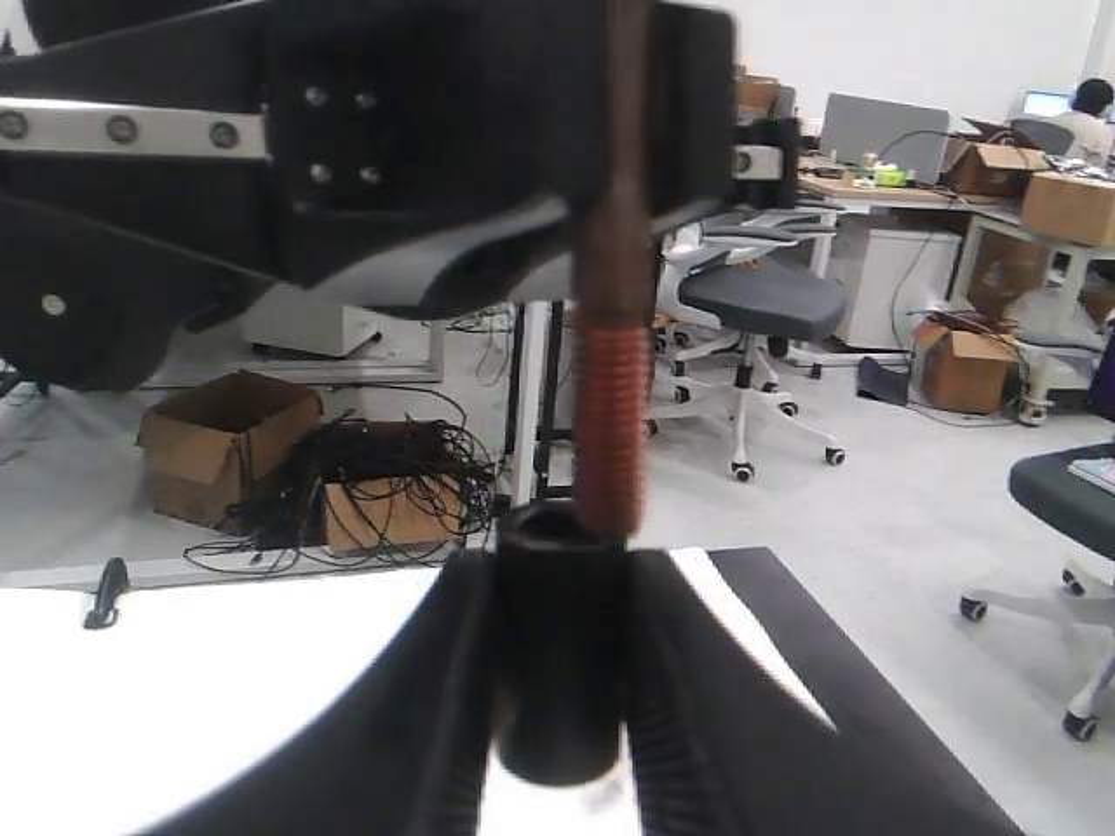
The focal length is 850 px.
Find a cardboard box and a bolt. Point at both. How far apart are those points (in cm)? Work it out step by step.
Cardboard box: pixel (215, 439), depth: about 200.5 cm
Bolt: pixel (222, 134), depth: about 14.1 cm
Gap across the image: about 77.3 cm
Depth gap = 200.5 - 14.1 = 186.4 cm
Total distance = sqrt(gap across the image^2 + depth gap^2) = sqrt(77.3^2 + 186.4^2) = 201.8 cm
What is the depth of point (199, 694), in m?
0.601
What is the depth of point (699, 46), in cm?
9.6
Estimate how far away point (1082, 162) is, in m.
3.421
